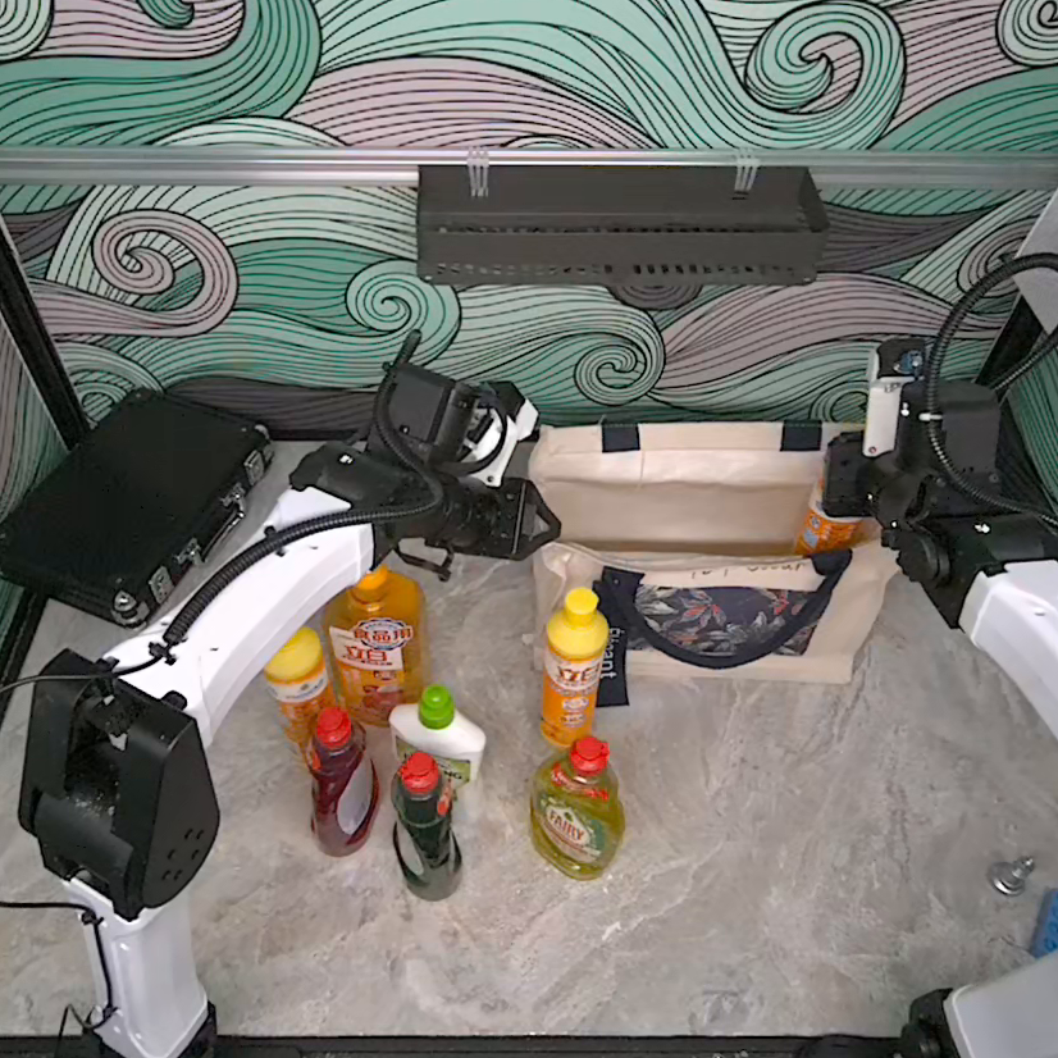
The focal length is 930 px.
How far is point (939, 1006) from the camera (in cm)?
66.4
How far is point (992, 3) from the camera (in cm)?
86.5
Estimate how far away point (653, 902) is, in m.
0.854
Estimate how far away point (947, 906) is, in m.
0.852
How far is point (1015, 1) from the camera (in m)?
0.863
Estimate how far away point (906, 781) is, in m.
0.927
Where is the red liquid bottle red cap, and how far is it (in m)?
(346, 790), 0.793 m
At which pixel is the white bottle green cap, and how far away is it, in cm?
(433, 725), 78.5 cm
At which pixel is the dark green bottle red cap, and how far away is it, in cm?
(431, 858), 77.5 cm
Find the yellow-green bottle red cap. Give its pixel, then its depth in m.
(580, 817), 0.789 m
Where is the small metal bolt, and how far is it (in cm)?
(1008, 878), 84.8 cm
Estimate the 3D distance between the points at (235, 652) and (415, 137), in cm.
65.9
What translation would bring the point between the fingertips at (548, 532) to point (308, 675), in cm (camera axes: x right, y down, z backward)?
-21.0, 12.2, 5.2
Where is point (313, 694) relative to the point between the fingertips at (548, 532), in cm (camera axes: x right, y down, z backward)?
-21.0, 14.3, 2.6
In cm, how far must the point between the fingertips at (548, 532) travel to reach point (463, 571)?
27.4
